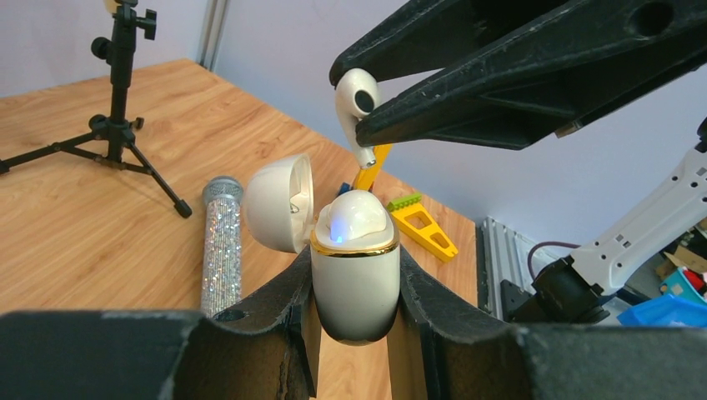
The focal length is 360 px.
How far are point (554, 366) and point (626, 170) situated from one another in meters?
0.85

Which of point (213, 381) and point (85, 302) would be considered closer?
point (213, 381)

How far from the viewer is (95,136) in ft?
1.32

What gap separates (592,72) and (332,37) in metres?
0.69

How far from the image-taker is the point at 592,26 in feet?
0.30

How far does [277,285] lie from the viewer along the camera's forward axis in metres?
0.10

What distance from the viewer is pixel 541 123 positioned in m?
0.14

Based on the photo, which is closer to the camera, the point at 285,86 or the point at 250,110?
the point at 250,110

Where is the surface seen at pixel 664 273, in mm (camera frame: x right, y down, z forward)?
(2956, 685, 3463)

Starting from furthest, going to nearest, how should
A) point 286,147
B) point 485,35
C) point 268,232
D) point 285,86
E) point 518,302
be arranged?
point 285,86, point 286,147, point 518,302, point 485,35, point 268,232

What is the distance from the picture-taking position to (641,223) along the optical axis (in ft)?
1.39

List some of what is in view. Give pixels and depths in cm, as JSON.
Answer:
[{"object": "white earbud", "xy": [353, 93], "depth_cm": 10.8}, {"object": "open charging case", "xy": [353, 292], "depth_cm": 8.1}]

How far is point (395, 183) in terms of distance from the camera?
0.75m

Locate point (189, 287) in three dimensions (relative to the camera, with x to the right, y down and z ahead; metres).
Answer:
(-0.178, 0.089, 0.375)

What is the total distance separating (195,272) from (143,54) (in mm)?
469

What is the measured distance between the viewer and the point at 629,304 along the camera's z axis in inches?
30.97

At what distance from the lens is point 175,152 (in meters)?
0.52

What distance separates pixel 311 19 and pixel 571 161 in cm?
59.7
